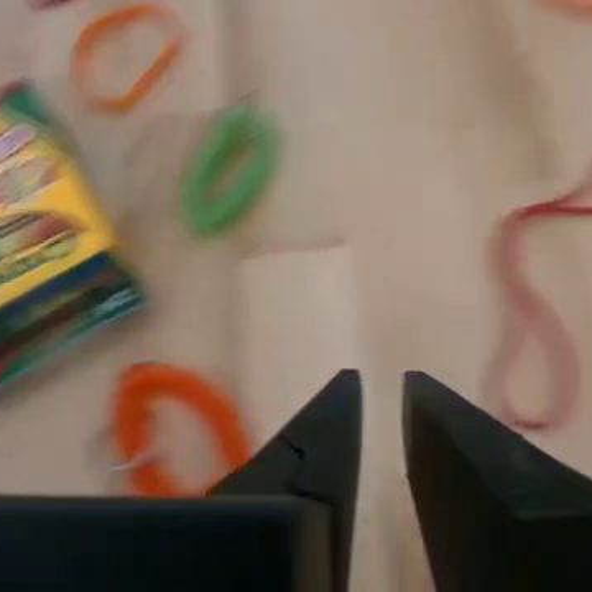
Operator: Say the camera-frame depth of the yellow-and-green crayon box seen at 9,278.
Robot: I'd say 184 mm.
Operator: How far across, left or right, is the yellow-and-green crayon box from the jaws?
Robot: 125 mm to the left.
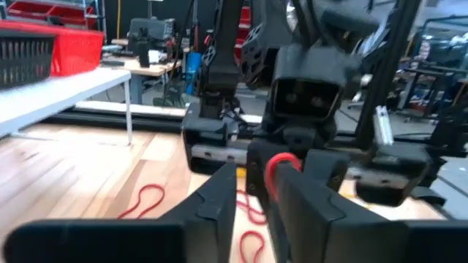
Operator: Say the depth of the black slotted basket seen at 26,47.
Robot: I'd say 244 mm.
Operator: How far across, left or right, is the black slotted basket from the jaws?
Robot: 228 mm to the left.
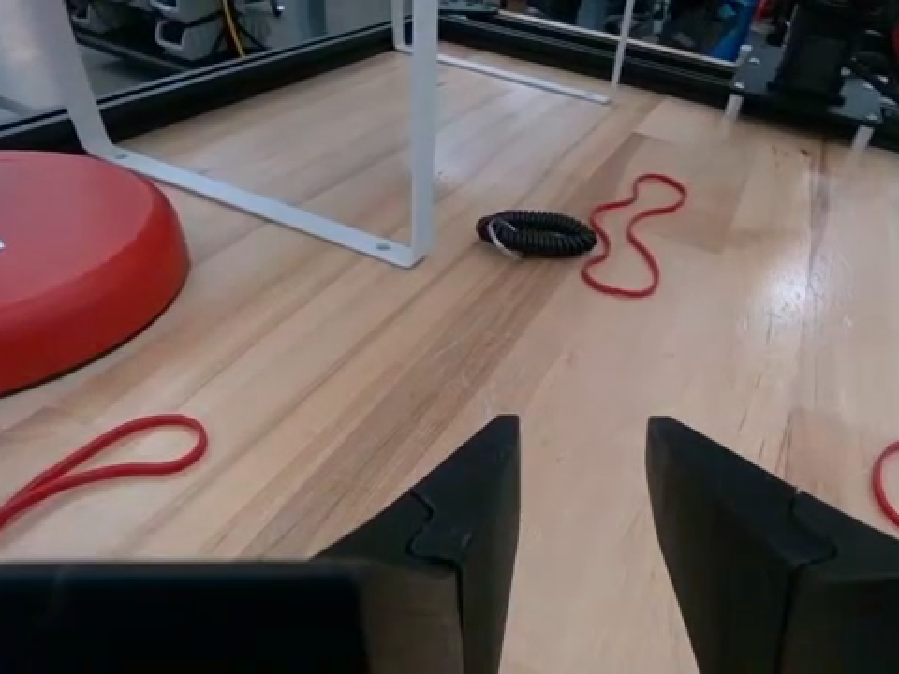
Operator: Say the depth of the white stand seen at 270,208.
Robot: I'd say 307 mm.
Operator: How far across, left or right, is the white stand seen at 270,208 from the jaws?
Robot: 143 mm to the left.
